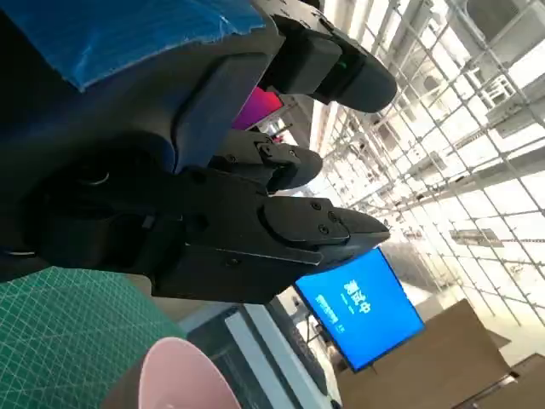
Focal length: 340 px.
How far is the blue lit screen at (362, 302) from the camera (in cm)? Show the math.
Actual size ≈ 33.2 cm
Opposite edges: (324, 327), (397, 281)
Size in pixels = √((397 - 324)² + (327 - 281)²) = 86 px
Distance from the camera = focal length · actual size / size in pixels = 340 · 33.2 / 86 = 131.3 cm
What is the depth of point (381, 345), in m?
1.24
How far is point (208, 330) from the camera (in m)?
1.22
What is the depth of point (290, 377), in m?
1.06
